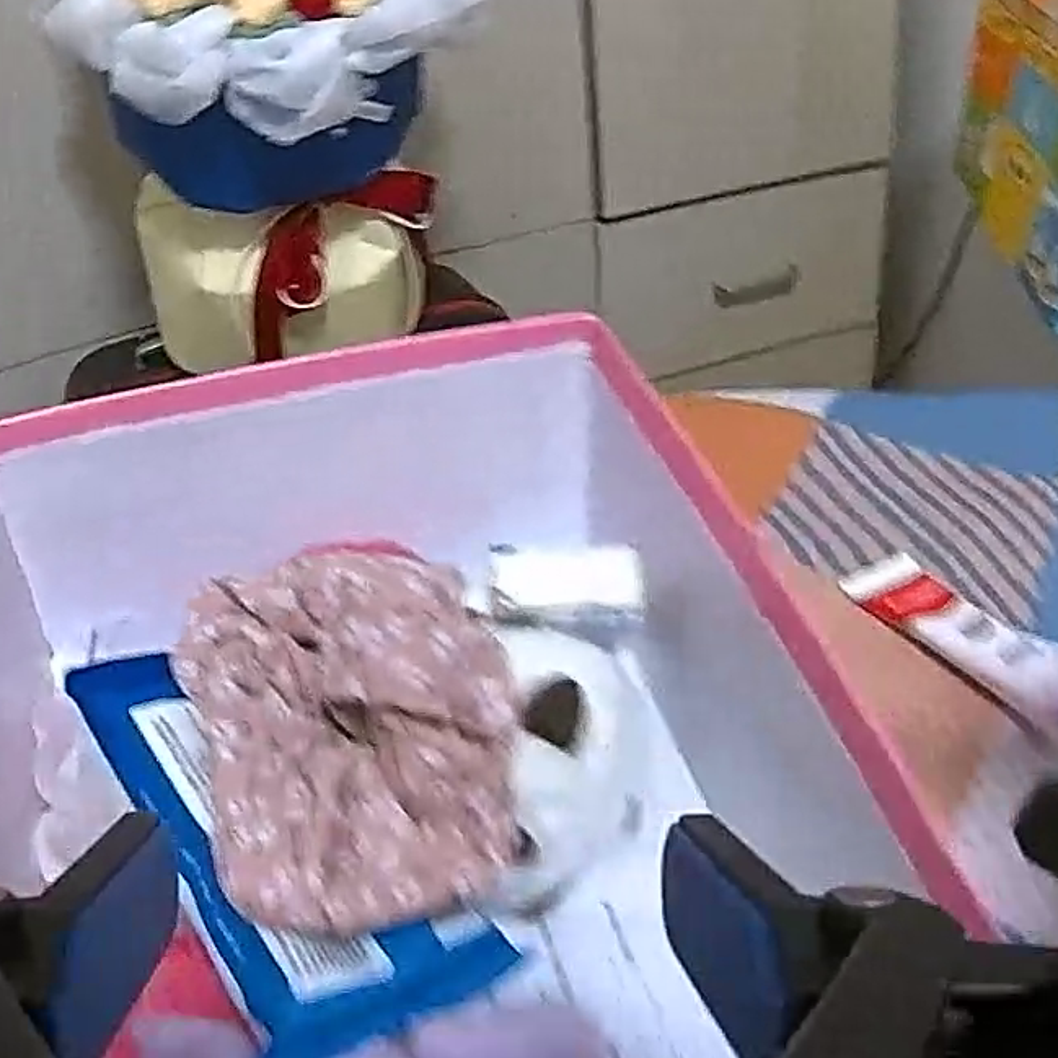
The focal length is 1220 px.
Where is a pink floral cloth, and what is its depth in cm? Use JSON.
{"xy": [352, 692], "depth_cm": 27.6}
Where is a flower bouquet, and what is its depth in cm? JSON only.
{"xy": [251, 15], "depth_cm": 61.7}
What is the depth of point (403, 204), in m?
0.786
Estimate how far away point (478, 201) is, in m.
1.026
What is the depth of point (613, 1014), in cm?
30.7
